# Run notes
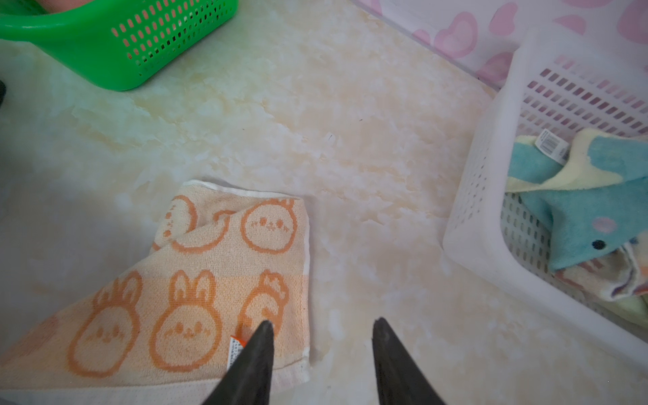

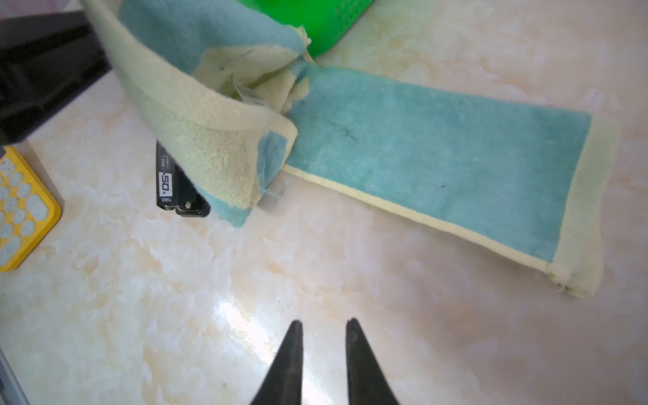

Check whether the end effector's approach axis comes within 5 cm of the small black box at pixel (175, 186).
no
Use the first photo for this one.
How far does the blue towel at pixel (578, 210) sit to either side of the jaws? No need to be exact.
right: 25 cm
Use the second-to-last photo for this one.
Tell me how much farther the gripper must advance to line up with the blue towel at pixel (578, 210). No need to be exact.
approximately 13 cm
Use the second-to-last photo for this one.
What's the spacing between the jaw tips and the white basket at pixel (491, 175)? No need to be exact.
approximately 16 cm
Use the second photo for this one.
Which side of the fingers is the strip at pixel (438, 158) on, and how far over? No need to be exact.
right: 10 cm
